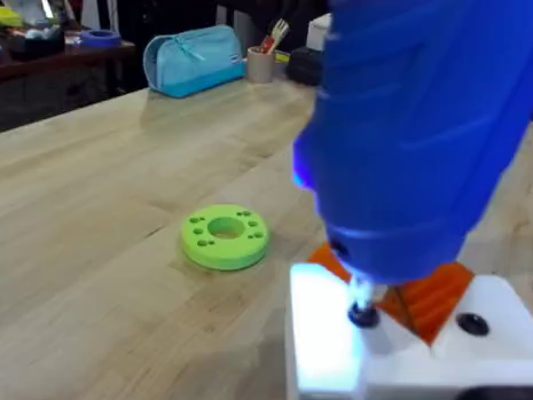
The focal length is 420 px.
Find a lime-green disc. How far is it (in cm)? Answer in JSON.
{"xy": [225, 236], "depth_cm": 44.2}
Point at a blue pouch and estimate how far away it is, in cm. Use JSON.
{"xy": [191, 59], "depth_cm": 75.7}
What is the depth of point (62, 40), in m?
1.241
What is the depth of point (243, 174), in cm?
56.1
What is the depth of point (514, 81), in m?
0.095
